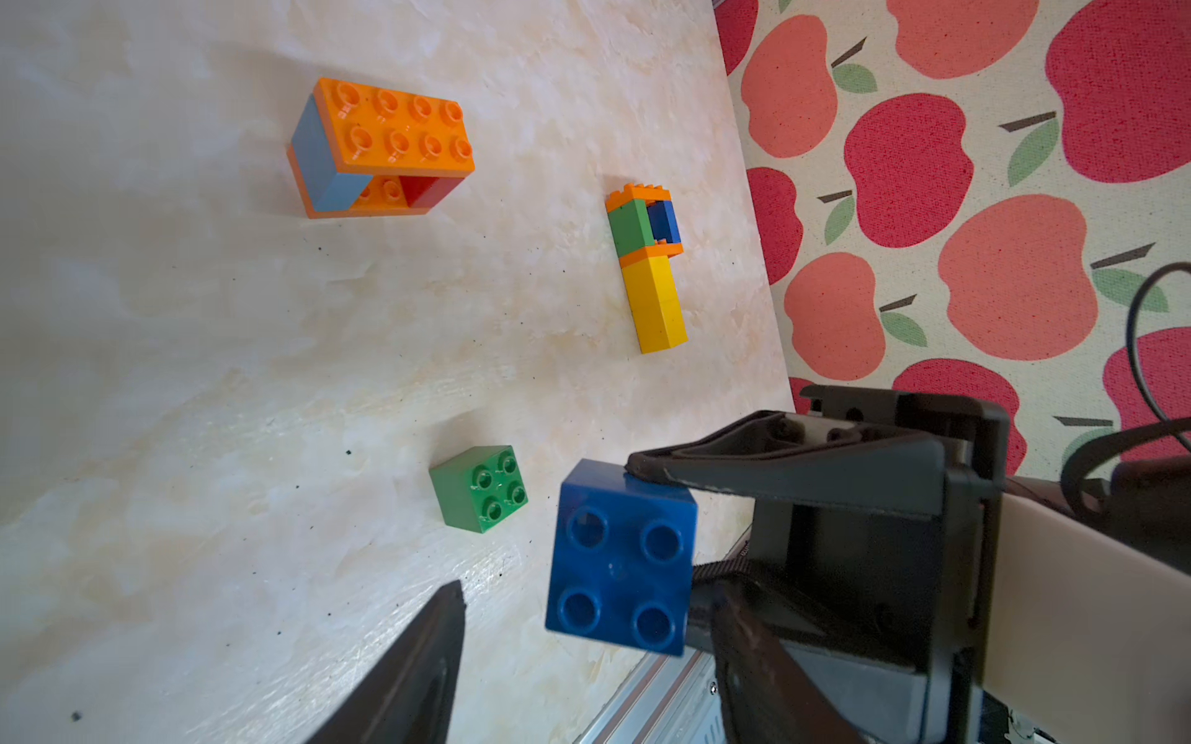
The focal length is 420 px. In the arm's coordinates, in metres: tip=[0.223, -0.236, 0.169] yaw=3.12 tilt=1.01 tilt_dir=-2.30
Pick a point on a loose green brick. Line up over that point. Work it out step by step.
Loose green brick: at (481, 488)
Where the gripper would land: (587, 599)
Error right in the image ≈ 0.043 m, after correcting for the viewing angle (in raw pixels, the point is left of the landing spot)
Error up in the image ≈ 0.019 m
Image right, in the arm's axes = (cos(yaw), sin(yaw)) = (cos(3.12), sin(3.12)) = (-1.000, 0.022)
Image up, in the arm's axes = (-sin(yaw), cos(yaw)) = (-0.022, -1.000)
Move = error right × image right + error up × image up = 0.043 × (-1.000, 0.022) + 0.019 × (-0.022, -1.000) = (-0.043, -0.018) m
Goal = tip + move = (0.223, -0.236) + (-0.043, -0.018) = (0.180, -0.254) m
Distance to move = √((-0.043)² + (-0.018)²) = 0.047 m
Already lined up (within 0.02 m)? 0.047 ≥ 0.02, so no
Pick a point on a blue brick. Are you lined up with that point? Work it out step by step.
Blue brick: at (622, 560)
Where the gripper would land: (587, 599)
Error right in the image ≈ 0.001 m
Error up in the image ≈ 0.009 m
Image right, in the arm's axes = (cos(yaw), sin(yaw)) = (cos(3.12), sin(3.12)) = (-1.000, 0.022)
Image up, in the arm's axes = (-sin(yaw), cos(yaw)) = (-0.022, -1.000)
Move = error right × image right + error up × image up = 0.001 × (-1.000, 0.022) + 0.009 × (-0.022, -1.000) = (-0.001, -0.009) m
Goal = tip + move = (0.223, -0.236) + (-0.001, -0.009) = (0.222, -0.245) m
Distance to move = √((-0.001)² + (-0.009)²) = 0.009 m
Lined up (within 0.02 m)? 0.009 < 0.02, so yes
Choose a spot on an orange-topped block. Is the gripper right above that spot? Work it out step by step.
Orange-topped block: at (379, 144)
Where the gripper would land: (587, 599)
Error right in the image ≈ -0.027 m
Error up in the image ≈ 0.153 m
Image right, in the arm's axes = (cos(yaw), sin(yaw)) = (cos(3.12), sin(3.12)) = (-1.000, 0.022)
Image up, in the arm's axes = (-sin(yaw), cos(yaw)) = (-0.022, -1.000)
Move = error right × image right + error up × image up = -0.027 × (-1.000, 0.022) + 0.153 × (-0.022, -1.000) = (0.024, -0.154) m
Goal = tip + move = (0.223, -0.236) + (0.024, -0.154) = (0.247, -0.390) m
Distance to move = √(0.024² + (-0.154)²) = 0.156 m
Lined up (within 0.02 m)? 0.156 ≥ 0.02, so no
